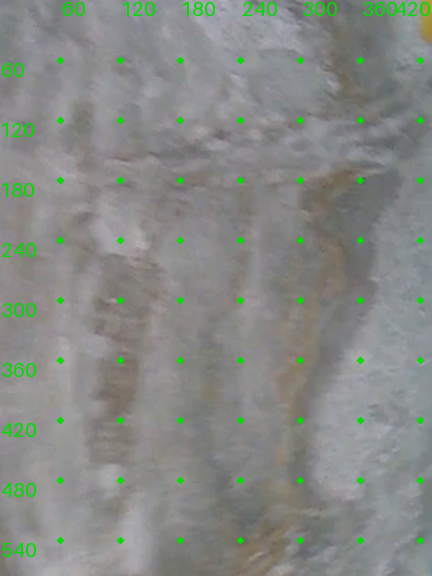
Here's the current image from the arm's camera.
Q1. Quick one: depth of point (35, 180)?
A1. 45.8 cm

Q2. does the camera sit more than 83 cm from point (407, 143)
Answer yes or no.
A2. No

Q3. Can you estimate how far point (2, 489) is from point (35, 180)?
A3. 19.5 cm

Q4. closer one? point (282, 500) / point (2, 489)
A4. Point (282, 500)

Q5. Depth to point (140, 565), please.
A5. 32.8 cm

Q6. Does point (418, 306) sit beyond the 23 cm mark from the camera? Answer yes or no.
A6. Yes

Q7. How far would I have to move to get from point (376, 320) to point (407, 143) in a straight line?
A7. 9.7 cm

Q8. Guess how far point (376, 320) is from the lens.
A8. 33.7 cm

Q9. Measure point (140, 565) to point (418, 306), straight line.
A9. 17.6 cm

